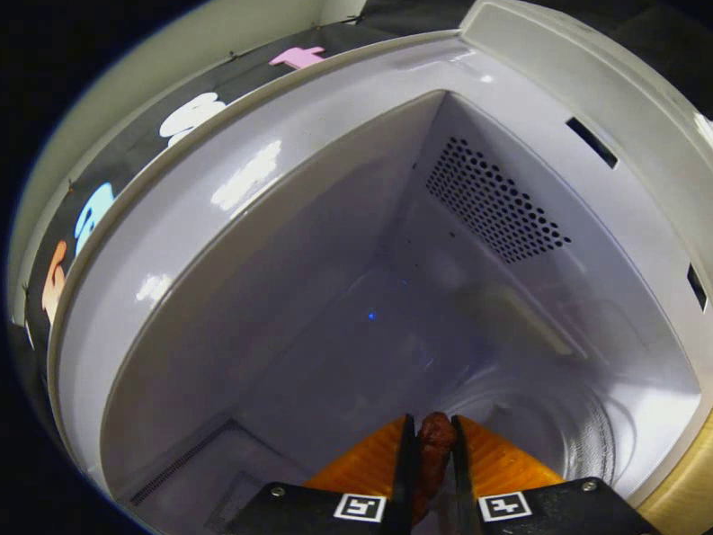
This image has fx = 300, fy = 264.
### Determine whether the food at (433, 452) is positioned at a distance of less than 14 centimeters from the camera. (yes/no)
Yes.

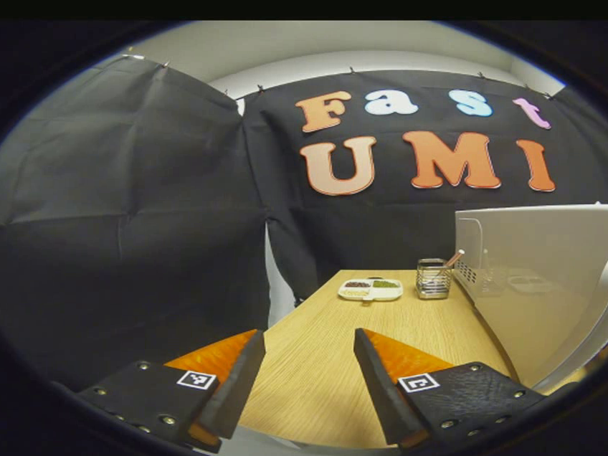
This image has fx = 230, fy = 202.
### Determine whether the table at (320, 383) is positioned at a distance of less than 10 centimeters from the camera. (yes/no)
No.

